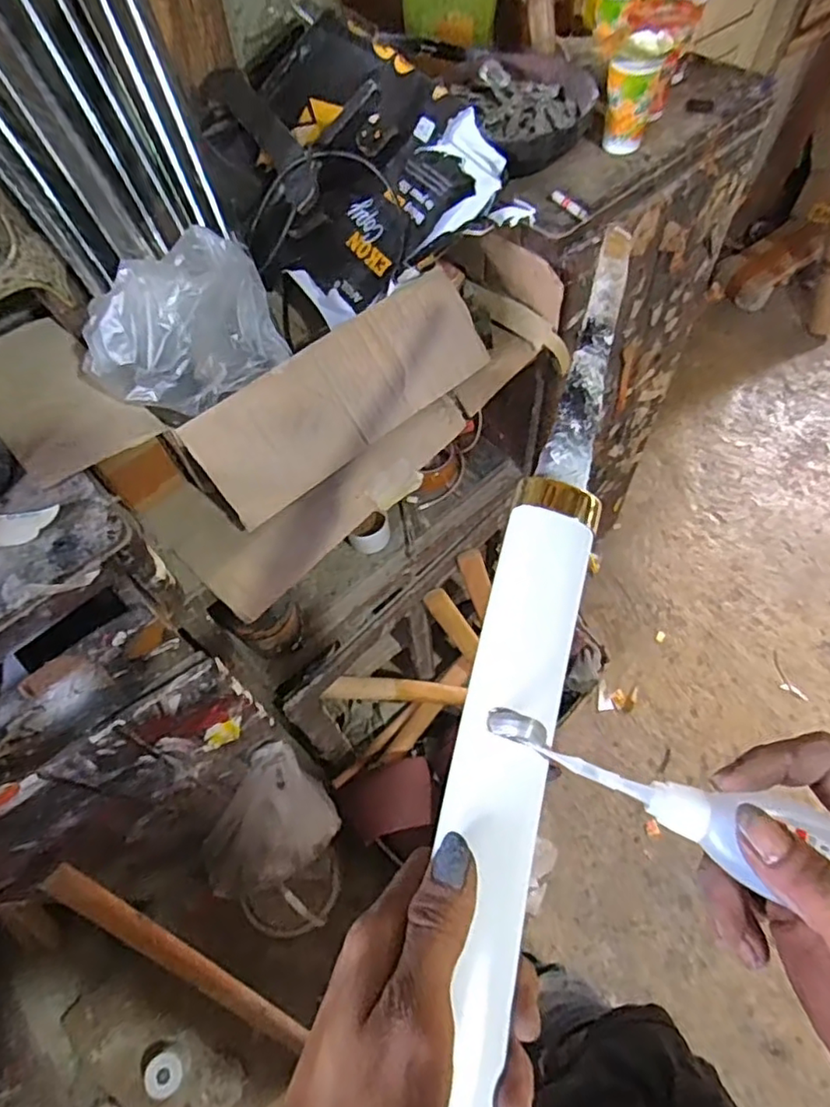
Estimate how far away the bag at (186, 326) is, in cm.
53.4
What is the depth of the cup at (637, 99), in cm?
65.4
